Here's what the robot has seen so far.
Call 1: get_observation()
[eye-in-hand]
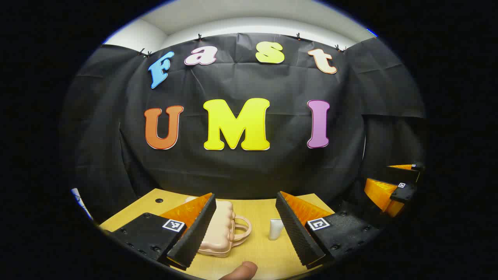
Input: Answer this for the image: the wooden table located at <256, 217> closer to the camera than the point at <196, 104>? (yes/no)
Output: yes
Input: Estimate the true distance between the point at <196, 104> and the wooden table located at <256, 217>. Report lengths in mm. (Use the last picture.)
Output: approx. 715 mm
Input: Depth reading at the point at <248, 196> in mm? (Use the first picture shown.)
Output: approx. 614 mm
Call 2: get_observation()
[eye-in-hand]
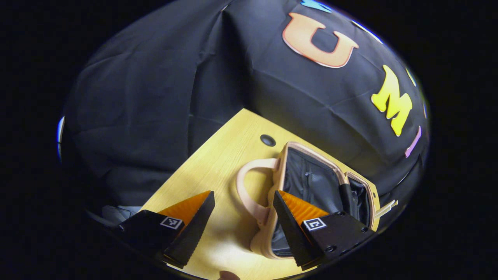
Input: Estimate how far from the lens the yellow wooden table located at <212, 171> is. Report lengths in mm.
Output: approx. 185 mm
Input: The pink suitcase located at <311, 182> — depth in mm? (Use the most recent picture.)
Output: approx. 212 mm
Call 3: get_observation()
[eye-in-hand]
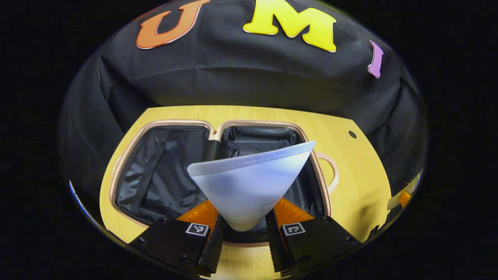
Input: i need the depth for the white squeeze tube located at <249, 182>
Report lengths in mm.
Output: approx. 62 mm
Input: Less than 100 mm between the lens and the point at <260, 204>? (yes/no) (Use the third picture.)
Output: yes
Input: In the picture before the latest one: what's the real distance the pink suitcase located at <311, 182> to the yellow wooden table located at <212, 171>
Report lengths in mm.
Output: approx. 190 mm
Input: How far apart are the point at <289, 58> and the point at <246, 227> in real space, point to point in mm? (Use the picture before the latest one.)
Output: approx. 470 mm
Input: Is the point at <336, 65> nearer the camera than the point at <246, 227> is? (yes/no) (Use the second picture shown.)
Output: no
